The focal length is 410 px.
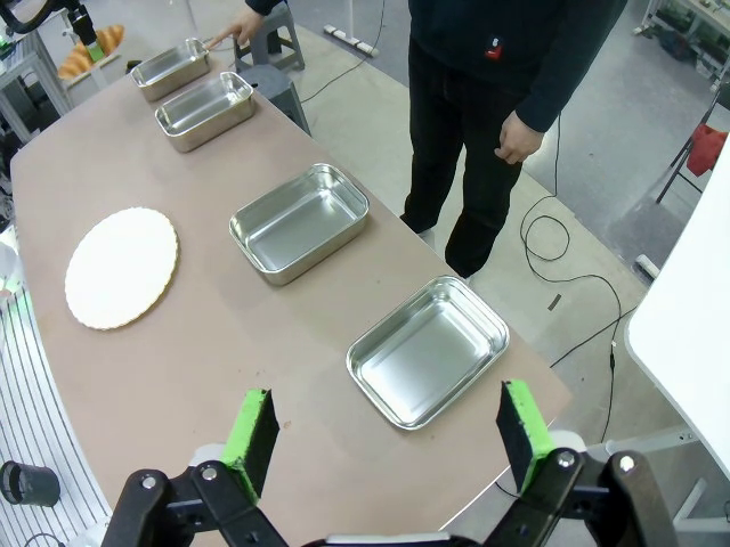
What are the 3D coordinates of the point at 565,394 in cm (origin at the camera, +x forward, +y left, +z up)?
(49.9, -26.9, -15.3)

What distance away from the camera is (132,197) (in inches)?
26.37

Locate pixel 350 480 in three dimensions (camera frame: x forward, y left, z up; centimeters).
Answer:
(46.1, 1.8, -24.1)

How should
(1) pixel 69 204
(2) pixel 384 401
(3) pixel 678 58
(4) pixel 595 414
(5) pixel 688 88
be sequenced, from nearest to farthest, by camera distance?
(2) pixel 384 401, (1) pixel 69 204, (4) pixel 595 414, (5) pixel 688 88, (3) pixel 678 58

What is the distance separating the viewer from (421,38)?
76.8cm

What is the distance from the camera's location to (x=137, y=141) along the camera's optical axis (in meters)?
0.74

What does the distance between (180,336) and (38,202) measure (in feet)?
1.74

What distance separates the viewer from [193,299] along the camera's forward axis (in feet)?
1.89

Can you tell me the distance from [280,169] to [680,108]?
302.3cm

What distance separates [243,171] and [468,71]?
1.592 feet

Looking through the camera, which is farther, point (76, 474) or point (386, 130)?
point (386, 130)

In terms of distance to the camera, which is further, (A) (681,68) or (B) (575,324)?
(A) (681,68)

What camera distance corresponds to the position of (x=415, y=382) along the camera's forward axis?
0.52 meters

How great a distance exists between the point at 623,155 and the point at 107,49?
2360 millimetres

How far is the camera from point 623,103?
7.025ft

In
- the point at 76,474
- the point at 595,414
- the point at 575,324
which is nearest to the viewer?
the point at 76,474

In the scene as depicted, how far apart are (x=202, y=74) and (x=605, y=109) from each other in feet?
7.64

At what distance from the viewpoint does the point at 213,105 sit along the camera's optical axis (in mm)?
768

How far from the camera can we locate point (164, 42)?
2.48 meters

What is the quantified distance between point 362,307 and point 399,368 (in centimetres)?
10.1

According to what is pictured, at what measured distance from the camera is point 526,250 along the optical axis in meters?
1.65

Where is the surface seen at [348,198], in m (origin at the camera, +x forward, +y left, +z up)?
(0.620, 0.027, 0.126)

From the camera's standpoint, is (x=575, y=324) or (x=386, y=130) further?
(x=386, y=130)
